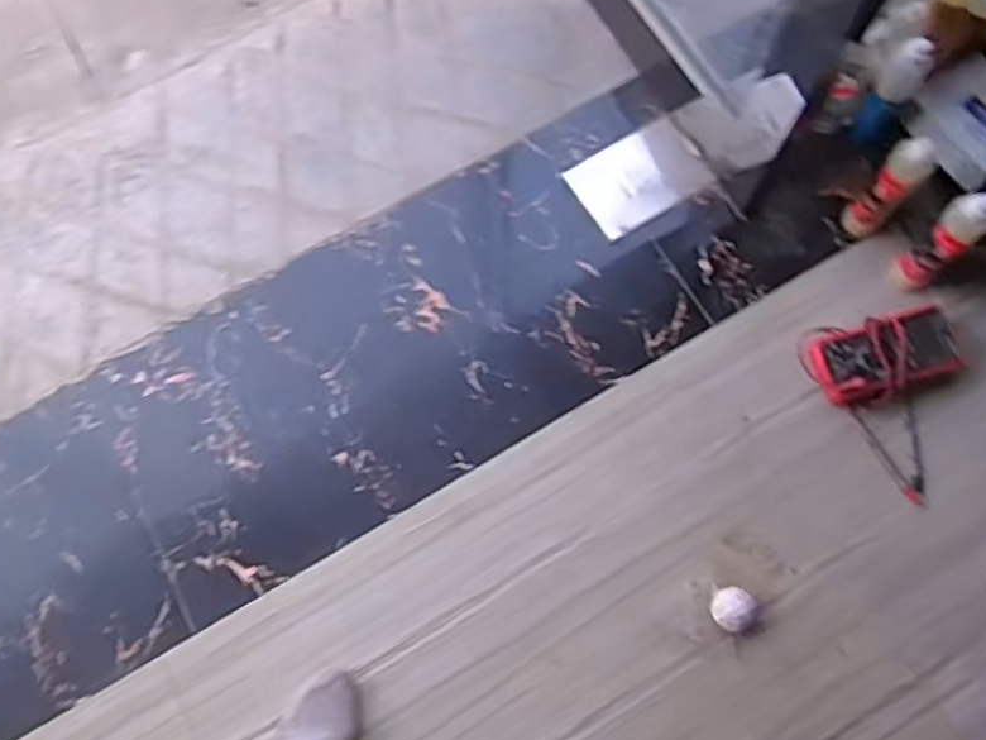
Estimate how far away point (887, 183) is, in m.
1.266
